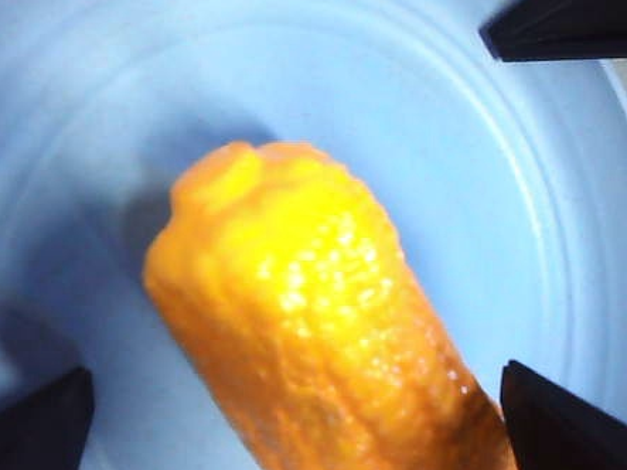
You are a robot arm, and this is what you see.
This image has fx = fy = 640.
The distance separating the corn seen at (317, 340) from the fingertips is 0.7 in.
